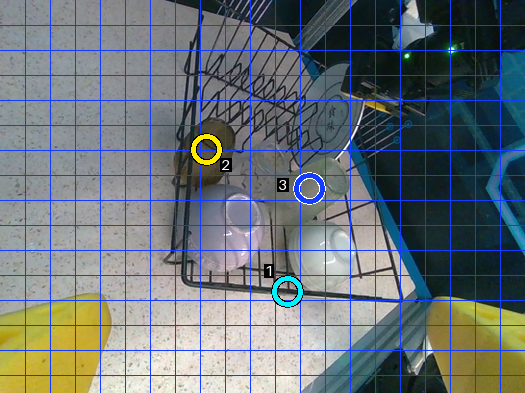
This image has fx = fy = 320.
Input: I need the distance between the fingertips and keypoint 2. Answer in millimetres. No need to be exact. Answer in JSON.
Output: {"result_mm": 310}
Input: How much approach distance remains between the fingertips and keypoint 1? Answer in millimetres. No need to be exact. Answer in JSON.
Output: {"result_mm": 194}
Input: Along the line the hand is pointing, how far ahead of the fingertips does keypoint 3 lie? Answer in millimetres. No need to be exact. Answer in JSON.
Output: {"result_mm": 327}
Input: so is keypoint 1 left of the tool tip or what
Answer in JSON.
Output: {"result": false}
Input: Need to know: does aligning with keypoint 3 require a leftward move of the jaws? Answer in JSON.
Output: {"result": false}
